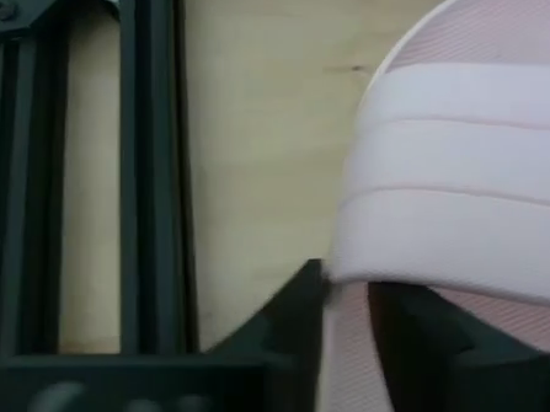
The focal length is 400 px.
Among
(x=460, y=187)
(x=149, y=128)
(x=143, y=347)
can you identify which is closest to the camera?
(x=460, y=187)

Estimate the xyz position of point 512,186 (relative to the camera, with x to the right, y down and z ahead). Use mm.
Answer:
(60, -5, 95)

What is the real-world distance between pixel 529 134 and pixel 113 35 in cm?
17.5

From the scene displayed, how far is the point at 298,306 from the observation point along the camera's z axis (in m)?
0.075

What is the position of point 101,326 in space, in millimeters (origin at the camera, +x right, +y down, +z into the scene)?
(-65, 46, 155)

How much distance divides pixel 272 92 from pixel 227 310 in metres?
0.089

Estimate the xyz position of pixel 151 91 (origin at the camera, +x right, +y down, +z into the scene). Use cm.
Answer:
(-4.7, -4.4, 15.7)

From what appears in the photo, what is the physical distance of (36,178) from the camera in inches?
6.27

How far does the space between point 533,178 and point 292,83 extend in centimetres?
10.2

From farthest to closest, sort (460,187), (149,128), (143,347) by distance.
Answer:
(149,128) → (143,347) → (460,187)

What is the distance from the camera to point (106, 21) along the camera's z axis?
188 mm

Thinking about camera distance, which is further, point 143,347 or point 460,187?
point 143,347

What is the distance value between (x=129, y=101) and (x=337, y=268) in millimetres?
105

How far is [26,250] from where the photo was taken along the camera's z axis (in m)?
0.150

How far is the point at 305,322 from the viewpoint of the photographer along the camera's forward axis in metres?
0.070

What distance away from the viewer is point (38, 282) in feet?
0.501

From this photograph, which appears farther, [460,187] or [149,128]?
[149,128]

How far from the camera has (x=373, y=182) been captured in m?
0.104

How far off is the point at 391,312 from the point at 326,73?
0.115m

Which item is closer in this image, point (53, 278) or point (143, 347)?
point (143, 347)

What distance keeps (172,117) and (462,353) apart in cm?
13.0

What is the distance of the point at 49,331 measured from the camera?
15.3cm

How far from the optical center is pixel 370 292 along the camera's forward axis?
0.094 m
